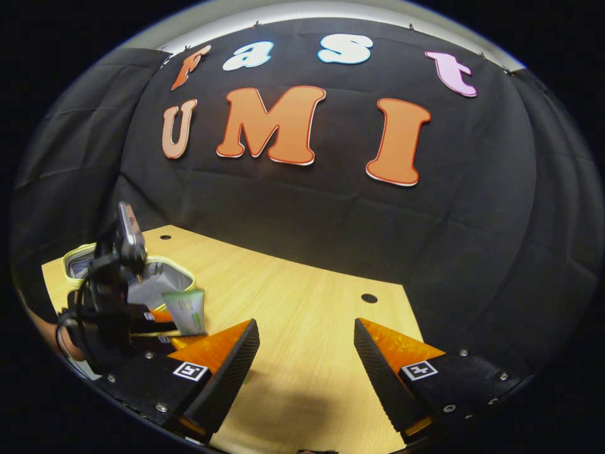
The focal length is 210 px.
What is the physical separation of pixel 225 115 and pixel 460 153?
2.592 ft

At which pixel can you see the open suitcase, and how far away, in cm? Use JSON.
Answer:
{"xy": [166, 277], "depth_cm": 45.2}

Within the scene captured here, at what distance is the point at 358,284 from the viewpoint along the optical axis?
61.1cm

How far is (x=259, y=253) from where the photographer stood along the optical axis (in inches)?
29.30

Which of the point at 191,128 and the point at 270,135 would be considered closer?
the point at 270,135

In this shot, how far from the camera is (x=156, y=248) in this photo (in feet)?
2.073

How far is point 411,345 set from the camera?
90mm

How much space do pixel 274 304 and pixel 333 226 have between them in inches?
12.58

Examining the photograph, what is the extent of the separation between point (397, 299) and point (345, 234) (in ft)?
0.946

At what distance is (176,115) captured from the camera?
0.634 metres

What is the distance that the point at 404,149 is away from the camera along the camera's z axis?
48.2 centimetres

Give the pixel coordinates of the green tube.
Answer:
[185, 309]

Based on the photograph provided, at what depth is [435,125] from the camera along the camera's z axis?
1.387 ft

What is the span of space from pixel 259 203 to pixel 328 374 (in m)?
0.591

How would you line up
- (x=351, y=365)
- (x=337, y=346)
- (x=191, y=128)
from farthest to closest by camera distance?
1. (x=191, y=128)
2. (x=337, y=346)
3. (x=351, y=365)

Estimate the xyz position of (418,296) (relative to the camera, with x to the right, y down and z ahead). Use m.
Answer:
(0.425, 0.284, 0.614)

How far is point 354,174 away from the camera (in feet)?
1.809

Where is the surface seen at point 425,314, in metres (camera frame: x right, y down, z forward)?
(0.488, 0.392, 0.622)

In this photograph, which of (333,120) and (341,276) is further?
(341,276)
